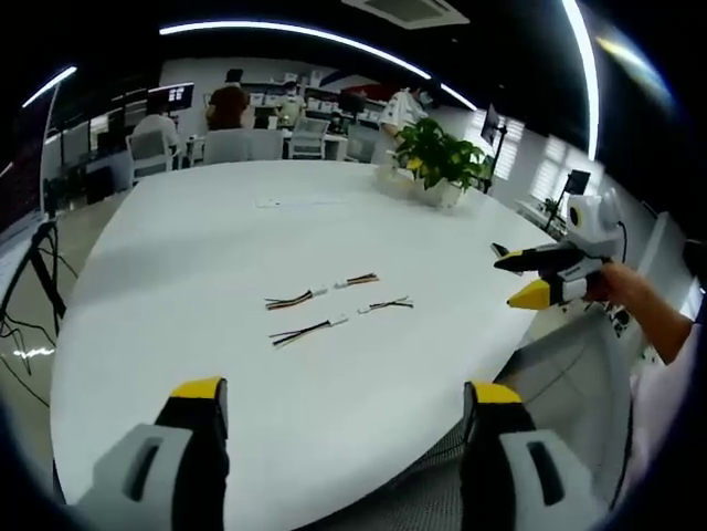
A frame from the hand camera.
Camera distance of pixel [411, 216] in mm? A rough figure will do. 678 millimeters
What margin of depth does pixel [262, 123] have over pixel [262, 152] in mm? A rough figure will do. 3130 millimeters
Check whether pixel [339, 446] lies at a greater depth than pixel [529, 202]. Write 1 for yes and 0 for no. 0
Checking: how far is pixel [241, 406] from my camera right now in mm? A rough figure will do. 180 millimeters
